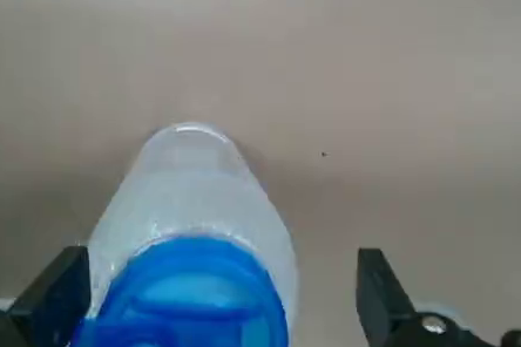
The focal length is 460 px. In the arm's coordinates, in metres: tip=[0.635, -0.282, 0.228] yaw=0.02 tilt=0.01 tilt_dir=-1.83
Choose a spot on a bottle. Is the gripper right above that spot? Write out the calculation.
Bottle: pixel (195, 273)
Spot straight below the gripper: (226, 254)
Gap right in the picture ~ -0.008 m
Gap up in the picture ~ 0.001 m
Picture right, in the arm's axes = (cos(yaw), sin(yaw)) = (cos(0.02), sin(0.02)) = (1.000, 0.020)
Picture up, in the arm's axes = (-sin(yaw), cos(yaw)) = (-0.020, 1.000)
Move = gap right * picture right + gap up * picture up = -0.008 * (1.000, 0.020) + 0.001 * (-0.020, 1.000) = (-0.008, 0.001) m
Target = tip + move = (0.635, -0.282) + (-0.008, 0.001) = (0.627, -0.281) m
Length of the move = sqrt((-0.008)**2 + 0.001**2) = 0.008 m
Lined up (within 0.02 m)? 0.008 < 0.02, so yes
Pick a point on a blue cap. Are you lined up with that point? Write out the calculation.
Blue cap: pixel (193, 312)
Spot straight below the gripper: (226, 254)
Gap right in the picture ~ -0.008 m
Gap up in the picture ~ -0.006 m
Picture right, in the arm's axes = (cos(yaw), sin(yaw)) = (cos(0.02), sin(0.02)) = (1.000, 0.020)
Picture up, in the arm's axes = (-sin(yaw), cos(yaw)) = (-0.020, 1.000)
Move = gap right * picture right + gap up * picture up = -0.008 * (1.000, 0.020) + (-0.006) * (-0.020, 1.000) = (-0.008, -0.006) m
Target = tip + move = (0.635, -0.282) + (-0.008, -0.006) = (0.627, -0.288) m
Length of the move = sqrt((-0.008)**2 + (-0.006)**2) = 0.010 m
Lined up (within 0.02 m)? 0.010 < 0.02, so yes
